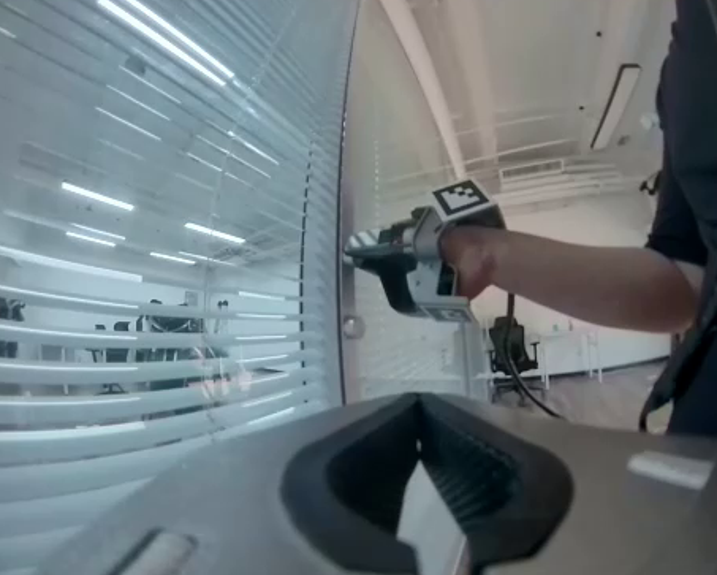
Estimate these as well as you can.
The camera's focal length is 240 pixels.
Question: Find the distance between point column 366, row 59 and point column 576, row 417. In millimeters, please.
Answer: ~2651 mm

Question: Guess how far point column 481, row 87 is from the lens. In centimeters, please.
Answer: 176.5 cm, roughly.

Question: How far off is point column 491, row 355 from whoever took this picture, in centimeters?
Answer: 260.6 cm, roughly.

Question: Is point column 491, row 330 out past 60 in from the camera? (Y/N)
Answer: Y

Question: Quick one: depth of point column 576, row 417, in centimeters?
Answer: That's 137.1 cm.

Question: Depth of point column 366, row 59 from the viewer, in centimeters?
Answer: It's 48.3 cm away.

